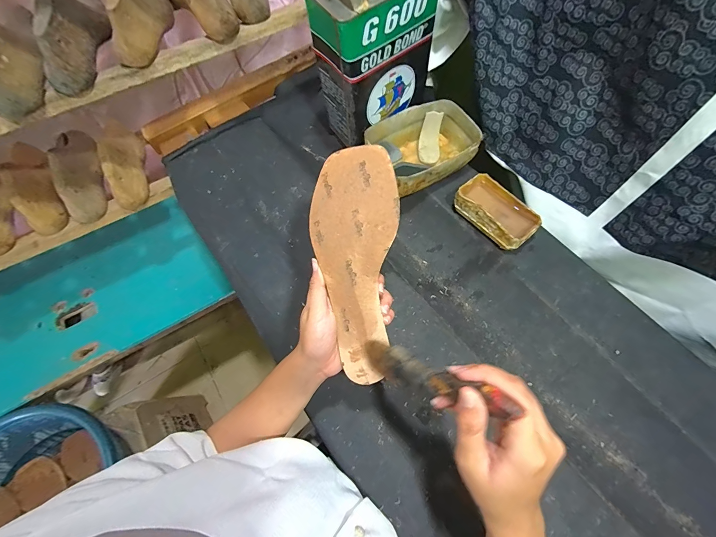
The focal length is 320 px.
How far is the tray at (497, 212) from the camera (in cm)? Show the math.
Opposite edges: (462, 184), (529, 238)
Physical size parallel to the image plane ≈ 14.0 cm
Size in pixels = √((529 - 462)² + (238 - 184)²) = 86 px
Distance = focal length × physical size / size in pixels = 320 × 14.0 / 86 = 52.1 cm
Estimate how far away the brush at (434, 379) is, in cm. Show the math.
Opposite edges: (365, 350), (521, 416)
Physical size parallel to the image plane ≈ 13.8 cm
Size in pixels = √((521 - 365)² + (416 - 350)²) = 169 px
Distance = focal length × physical size / size in pixels = 320 × 13.8 / 169 = 26.1 cm
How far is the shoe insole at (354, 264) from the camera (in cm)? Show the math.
Opposite edges: (359, 145), (359, 384)
Physical size parallel to the image plane ≈ 23.9 cm
Size in pixels = 384 - 145 = 239 px
Distance = focal length × physical size / size in pixels = 320 × 23.9 / 239 = 32.0 cm
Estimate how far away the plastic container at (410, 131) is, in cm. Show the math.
Opposite edges: (397, 181), (482, 134)
Physical size parallel to the image plane ≈ 16.9 cm
Size in pixels = √((482 - 397)² + (181 - 134)²) = 97 px
Distance = focal length × physical size / size in pixels = 320 × 16.9 / 97 = 55.8 cm
